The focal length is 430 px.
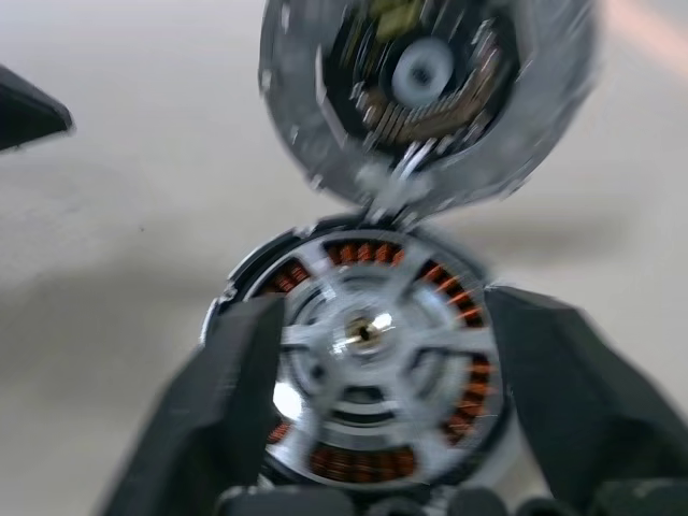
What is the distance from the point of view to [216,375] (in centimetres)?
6.8

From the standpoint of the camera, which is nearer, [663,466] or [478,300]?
[663,466]

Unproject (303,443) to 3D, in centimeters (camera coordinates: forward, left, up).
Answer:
(11.4, 0.9, -5.1)

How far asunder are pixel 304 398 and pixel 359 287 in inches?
1.42

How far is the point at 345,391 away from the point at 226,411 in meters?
0.070

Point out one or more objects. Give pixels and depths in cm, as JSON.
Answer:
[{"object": "spoked rotor", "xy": [361, 333], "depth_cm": 13.2}]

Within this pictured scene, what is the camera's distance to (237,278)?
0.423ft

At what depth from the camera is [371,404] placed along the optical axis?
12.8 centimetres

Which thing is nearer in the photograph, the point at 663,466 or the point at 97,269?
the point at 663,466

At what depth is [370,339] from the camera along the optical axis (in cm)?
13.3

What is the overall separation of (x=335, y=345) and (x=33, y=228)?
164 mm

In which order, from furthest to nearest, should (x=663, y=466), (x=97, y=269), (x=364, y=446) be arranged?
(x=97, y=269)
(x=364, y=446)
(x=663, y=466)

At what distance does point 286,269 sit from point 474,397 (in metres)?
0.066

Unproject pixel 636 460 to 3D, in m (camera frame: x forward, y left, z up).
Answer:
(0.064, -0.046, -0.031)

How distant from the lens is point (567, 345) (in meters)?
0.074

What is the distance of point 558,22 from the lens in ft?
0.326

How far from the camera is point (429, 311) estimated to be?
0.412 ft

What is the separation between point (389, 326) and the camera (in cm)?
12.9
